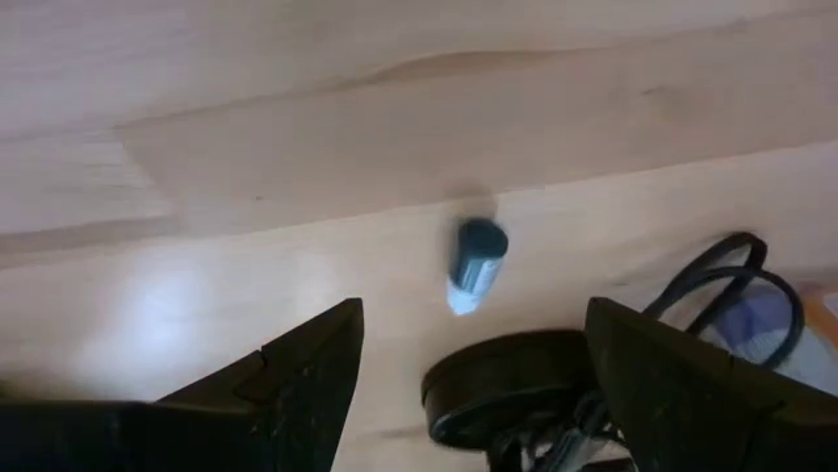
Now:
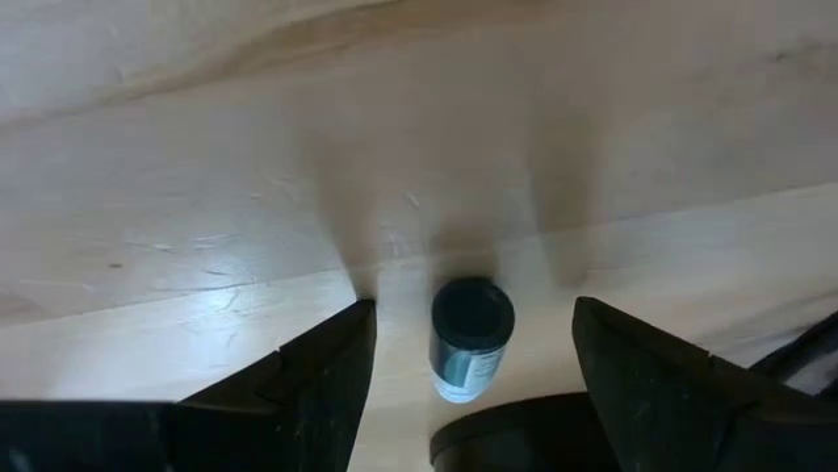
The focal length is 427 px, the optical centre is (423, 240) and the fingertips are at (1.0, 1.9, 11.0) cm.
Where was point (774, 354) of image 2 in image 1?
[666, 287]
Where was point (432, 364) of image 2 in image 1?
[446, 276]
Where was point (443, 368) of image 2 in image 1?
[456, 275]
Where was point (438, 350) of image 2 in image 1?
[457, 263]
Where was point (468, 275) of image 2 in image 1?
[474, 216]
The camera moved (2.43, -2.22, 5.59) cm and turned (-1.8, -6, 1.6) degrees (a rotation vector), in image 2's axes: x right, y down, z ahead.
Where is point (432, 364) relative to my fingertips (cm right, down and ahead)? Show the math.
In image 1: (446, 276)
Lens distortion: small
Without the rotation = (446, 276) rotated by (1.8, 6, -1.6) degrees = (492, 262)
Disparity in y = 262 - 364 = -102 px
Pixels from centre = 262 - 240 = 22 px
Depth = (focal length · move down - pixels from centre · move ahead) / disparity = (427 · (-2.22) - 22 · 5.59) / (-102) = (-947.94 - 122.98) / (-102) = -1070.92 / (-102) = 10.5 cm
Right of the camera = (x - centre x) · depth / focal length = (432 - 423) · 10.5 / 427 = 0.2 cm
Down from the camera = (y - centre y) · depth / focal length = (364 - 240) · 10.5 / 427 = 3.0 cm
From the fingertips = (right, down, depth) - fingertips = (0.2, 3.0, 10.5) - (1.0, 1.9, 11.0) = (-0.8, 1.1, -0.5) cm
Between the fingers? yes
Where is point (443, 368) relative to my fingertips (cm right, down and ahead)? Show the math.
In image 1: (456, 275)
Lens distortion: small
Without the rotation = (456, 275) rotated by (1.8, 6, -1.6) degrees = (502, 260)
Disparity in y = 260 - 368 = -108 px
Pixels from centre = 260 - 240 = 20 px
Depth = (focal length · move down - pixels from centre · move ahead) / disparity = (427 · (-2.22) - 20 · 5.59) / (-108) = (-947.94 - 111.8) / (-108) = -1059.74 / (-108) = 9.8 cm
Right of the camera = (x - centre x) · depth / focal length = (443 - 423) · 9.8 / 427 = 0.5 cm
Down from the camera = (y - centre y) · depth / focal length = (368 - 240) · 9.8 / 427 = 2.9 cm
From the fingertips = (right, down, depth) - fingertips = (0.5, 2.9, 9.8) - (1.0, 1.9, 11.0) = (-0.5, 1.0, -1.2) cm
Between the fingers? yes
